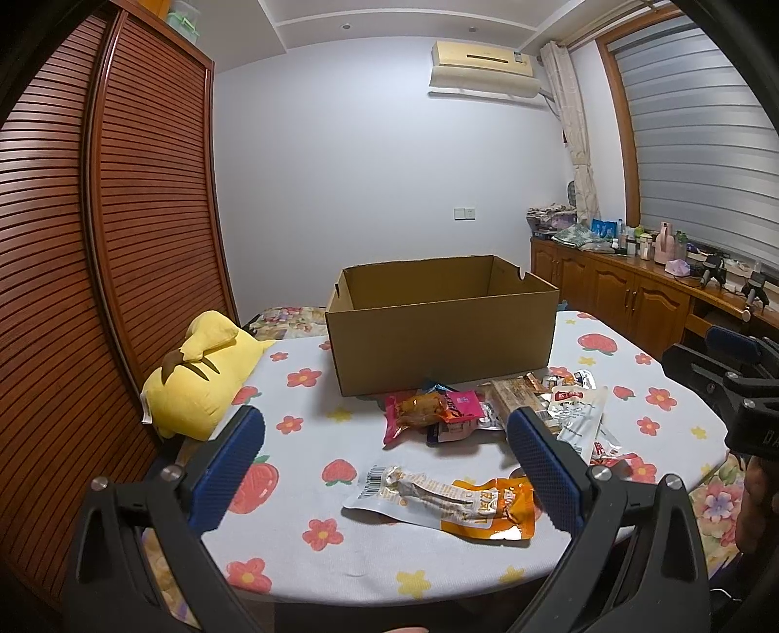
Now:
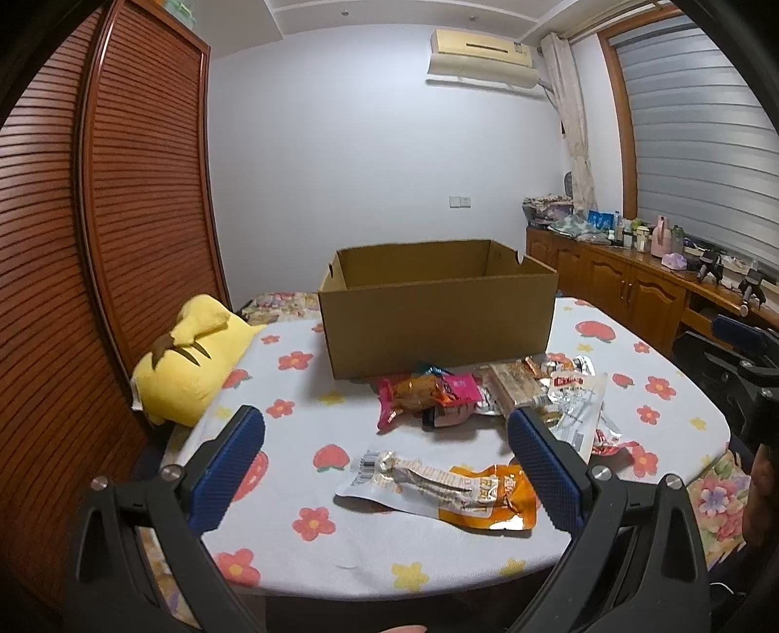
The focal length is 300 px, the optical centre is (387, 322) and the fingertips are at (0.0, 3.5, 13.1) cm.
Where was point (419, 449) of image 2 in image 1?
[423, 463]
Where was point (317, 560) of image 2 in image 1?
[325, 568]
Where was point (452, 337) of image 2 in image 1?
[456, 355]
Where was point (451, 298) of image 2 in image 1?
[454, 317]
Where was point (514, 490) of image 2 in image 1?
[513, 502]
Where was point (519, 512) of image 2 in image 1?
[518, 523]
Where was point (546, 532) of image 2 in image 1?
[544, 542]
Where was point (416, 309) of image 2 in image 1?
[420, 328]
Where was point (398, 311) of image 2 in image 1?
[403, 331]
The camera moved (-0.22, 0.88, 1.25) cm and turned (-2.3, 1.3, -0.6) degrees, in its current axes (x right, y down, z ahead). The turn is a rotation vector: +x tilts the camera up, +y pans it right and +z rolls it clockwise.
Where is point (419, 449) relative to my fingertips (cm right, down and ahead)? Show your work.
In image 1: (423, 463)
Lens distortion: small
Without the rotation = (423, 463) rotated by (2.3, -1.3, 0.6) degrees = (414, 449)
Shift in x = 414 - 419 = -5 px, too small to triangulate
Depth by eye ≈ 27.1 cm
Right of the camera ≈ 3.1 cm
Down from the camera ≈ 12.2 cm
Offset = (right, down, depth) - fingertips = (3.1, 12.2, 27.1) - (0.0, 3.5, 13.1) = (3.1, 8.7, 14.0) cm
Would closing now pinch that exact spot? no
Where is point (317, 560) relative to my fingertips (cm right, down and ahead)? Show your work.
In image 1: (325, 568)
Lens distortion: too large to triangulate
Depth by eye ≈ 16.5 cm
Right of the camera ≈ -5.2 cm
Down from the camera ≈ 17.5 cm
Offset = (right, down, depth) - fingertips = (-5.2, 17.5, 16.5) - (0.0, 3.5, 13.1) = (-5.2, 14.0, 3.4) cm
Would closing now pinch that exact spot? no
